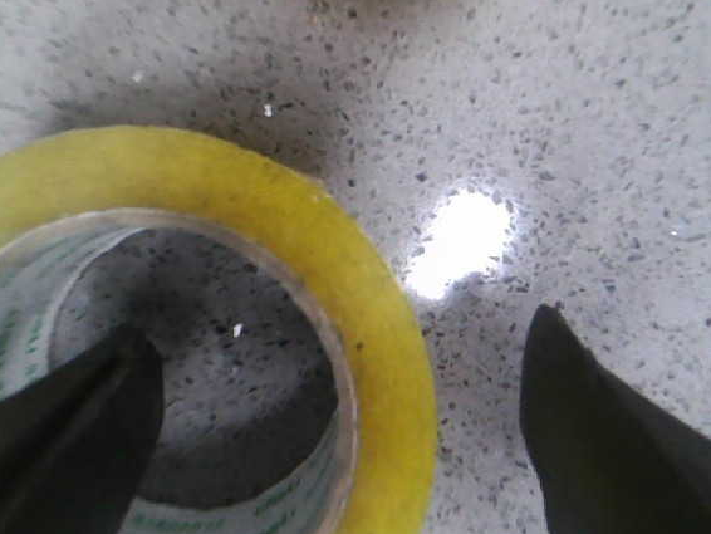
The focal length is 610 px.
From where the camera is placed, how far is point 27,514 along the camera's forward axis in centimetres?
7.1

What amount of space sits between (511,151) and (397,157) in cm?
3.0

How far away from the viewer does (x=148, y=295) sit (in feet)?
0.531

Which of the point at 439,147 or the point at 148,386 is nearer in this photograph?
the point at 148,386

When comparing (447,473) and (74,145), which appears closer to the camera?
(74,145)

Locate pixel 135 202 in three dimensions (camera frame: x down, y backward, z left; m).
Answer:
(-0.012, -0.112, 0.040)

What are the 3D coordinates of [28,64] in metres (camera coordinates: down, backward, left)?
(-0.052, -0.157, 0.083)

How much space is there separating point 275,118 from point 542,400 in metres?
0.094

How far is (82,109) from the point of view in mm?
158

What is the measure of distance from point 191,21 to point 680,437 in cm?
14.1

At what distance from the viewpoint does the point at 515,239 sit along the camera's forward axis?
0.161m

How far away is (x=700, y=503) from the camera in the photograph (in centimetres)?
6.8

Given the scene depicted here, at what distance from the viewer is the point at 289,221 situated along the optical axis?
0.112 meters

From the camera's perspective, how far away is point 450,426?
0.165 metres

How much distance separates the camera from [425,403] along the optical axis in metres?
0.115

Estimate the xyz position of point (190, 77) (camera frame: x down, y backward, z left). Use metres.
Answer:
(-0.049, -0.157, 0.042)

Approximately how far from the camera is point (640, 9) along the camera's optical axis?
156mm

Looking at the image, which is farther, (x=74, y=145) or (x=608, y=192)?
(x=608, y=192)

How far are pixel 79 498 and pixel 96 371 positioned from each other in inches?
0.69

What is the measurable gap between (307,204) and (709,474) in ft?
0.240

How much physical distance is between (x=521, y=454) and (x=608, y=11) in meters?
0.117
